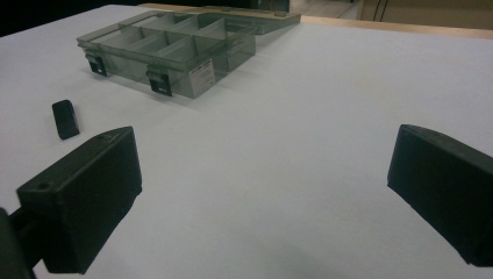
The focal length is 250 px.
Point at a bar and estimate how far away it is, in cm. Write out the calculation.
Pixel: (64, 119)
Endpoints: (56, 121), (75, 117)
Size in the image = √((75 - 56)² + (121 - 117)²) = 19 px
Actual size ≈ 1.8 cm
Distance = focal length × actual size / size in the image = 250 × 1.8 / 19 = 23.7 cm
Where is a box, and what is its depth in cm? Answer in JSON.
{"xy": [168, 49], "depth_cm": 27.1}
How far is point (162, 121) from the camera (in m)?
0.241
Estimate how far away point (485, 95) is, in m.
0.222
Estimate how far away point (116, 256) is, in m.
0.145
